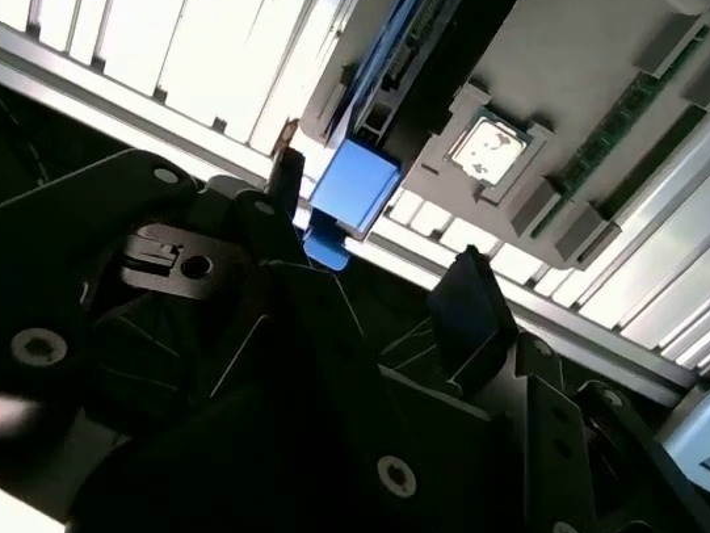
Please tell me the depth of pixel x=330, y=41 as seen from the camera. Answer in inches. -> 11.6
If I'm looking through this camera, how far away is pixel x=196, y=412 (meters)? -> 0.070
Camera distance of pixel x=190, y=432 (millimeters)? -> 66
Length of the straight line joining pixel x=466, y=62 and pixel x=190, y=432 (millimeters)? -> 129
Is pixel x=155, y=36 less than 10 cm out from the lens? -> nope
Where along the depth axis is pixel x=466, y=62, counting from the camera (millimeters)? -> 151
